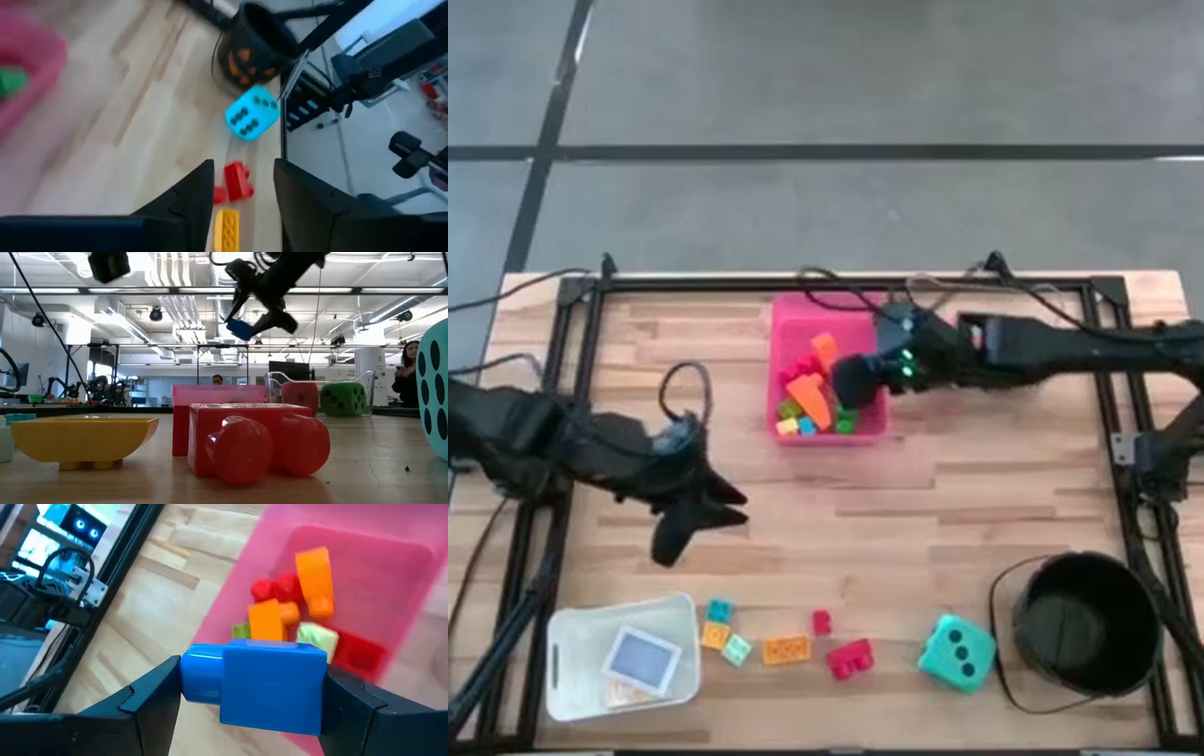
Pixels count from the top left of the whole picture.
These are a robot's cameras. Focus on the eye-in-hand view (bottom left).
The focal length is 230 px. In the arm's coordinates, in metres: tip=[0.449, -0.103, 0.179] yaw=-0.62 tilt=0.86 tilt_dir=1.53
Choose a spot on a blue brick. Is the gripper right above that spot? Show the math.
Blue brick: at (259, 682)
Going straight down, the gripper lands at: (245, 668)
Offset right in the picture ≈ 0.014 m
Offset up in the picture ≈ -0.009 m
Picture right, in the arm's axes = (cos(yaw), sin(yaw)) = (cos(-0.62), sin(-0.62)) = (0.814, -0.581)
Picture up, in the arm's axes = (-sin(yaw), cos(yaw)) = (0.581, 0.814)
Move = offset right × picture right + offset up × picture up = 0.014 × (0.814, -0.581) + (-0.009) × (0.581, 0.814) = (0.006, -0.015) m
Goal = tip + move = (0.449, -0.103) + (0.006, -0.015) = (0.455, -0.118) m
Distance to move = √(0.006² + (-0.015)²) = 0.016 m
Lined up (within 0.02 m)? 0.016 < 0.02, so yes
